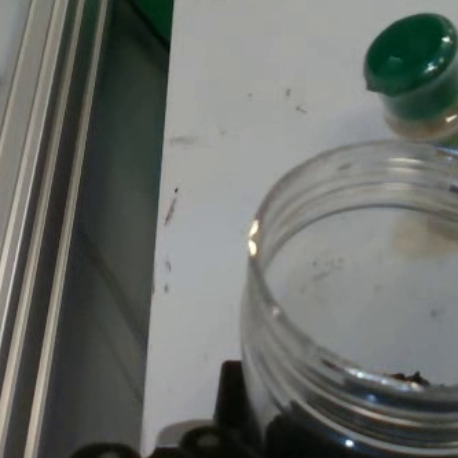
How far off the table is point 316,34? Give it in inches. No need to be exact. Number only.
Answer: 0
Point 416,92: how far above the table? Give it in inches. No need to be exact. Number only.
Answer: 4
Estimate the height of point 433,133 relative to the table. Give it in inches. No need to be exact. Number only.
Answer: 3
